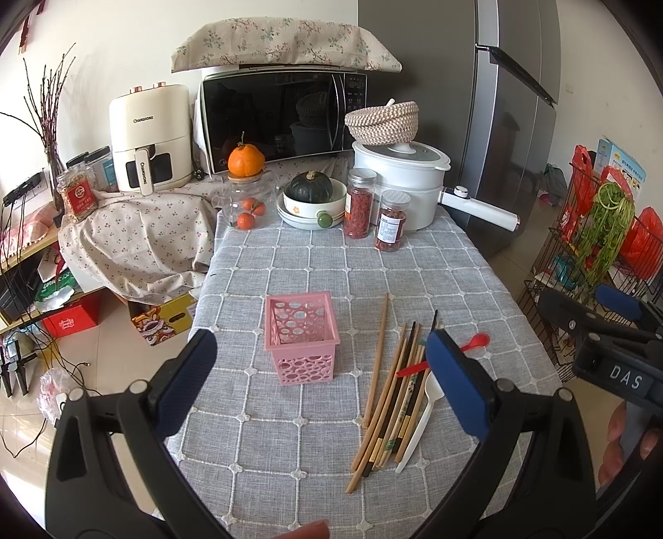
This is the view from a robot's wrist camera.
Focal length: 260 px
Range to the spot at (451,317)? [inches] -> 15.1 inches
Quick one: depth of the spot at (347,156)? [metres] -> 0.751 metres
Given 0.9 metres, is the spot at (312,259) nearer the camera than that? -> yep
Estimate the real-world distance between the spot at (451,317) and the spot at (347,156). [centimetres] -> 57.6 centimetres
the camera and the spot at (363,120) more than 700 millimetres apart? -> nope
